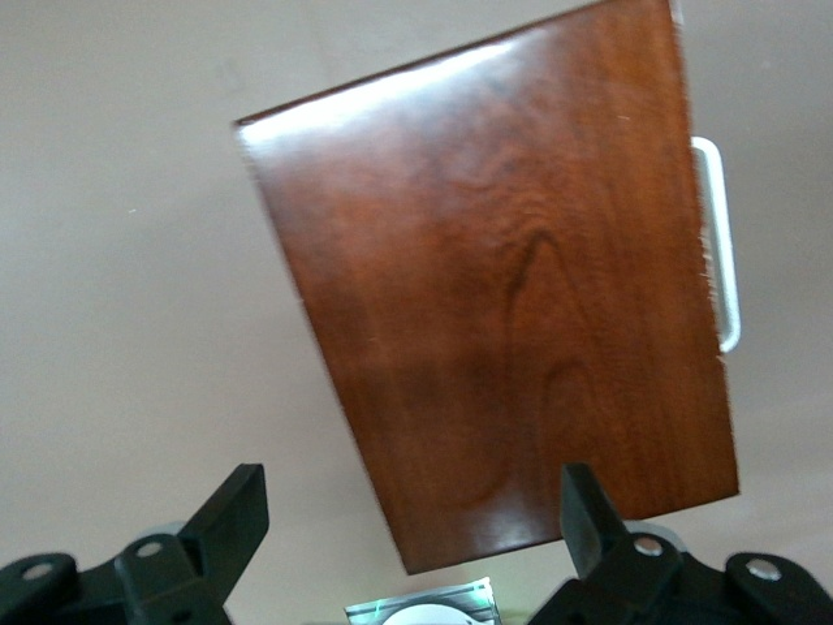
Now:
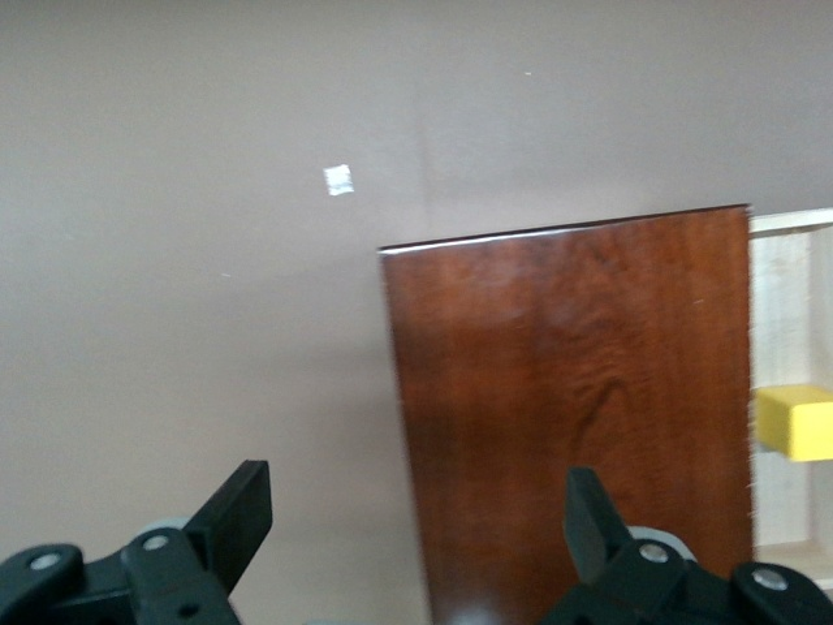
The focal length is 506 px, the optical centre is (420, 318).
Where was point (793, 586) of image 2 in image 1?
on the gripper
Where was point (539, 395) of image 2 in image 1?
[455, 264]
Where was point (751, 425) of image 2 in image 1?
[707, 257]
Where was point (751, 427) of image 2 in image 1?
[708, 260]
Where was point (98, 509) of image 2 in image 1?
[70, 477]
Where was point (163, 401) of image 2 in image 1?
[104, 358]
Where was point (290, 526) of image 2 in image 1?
[265, 462]
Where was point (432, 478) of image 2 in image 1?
[356, 379]
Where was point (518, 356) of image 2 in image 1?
[422, 222]
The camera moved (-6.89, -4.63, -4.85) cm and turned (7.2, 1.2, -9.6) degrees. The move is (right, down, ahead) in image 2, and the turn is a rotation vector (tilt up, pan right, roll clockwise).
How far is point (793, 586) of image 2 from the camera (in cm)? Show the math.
Match in image 1: it moves with the camera, so can't triangulate
Depth by eye ≈ 9.1 cm
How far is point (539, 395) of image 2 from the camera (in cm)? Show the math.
Match in image 1: (455, 264)
Lens distortion: small
Without the rotation = (455, 264) rotated by (-7.2, -1.2, 9.6) degrees = (447, 333)
Parallax in x = 447 - 539 = -92 px
Pixels from centre = 447 - 420 = 27 px
Depth = (focal length × move right - pixels from centre × move ahead) / parallax = (506 × (-6.89) - 27 × (-4.85)) / (-92) = (-3486.34 - (-130.95)) / (-92) = -3355.39 / (-92) = 36.5 cm
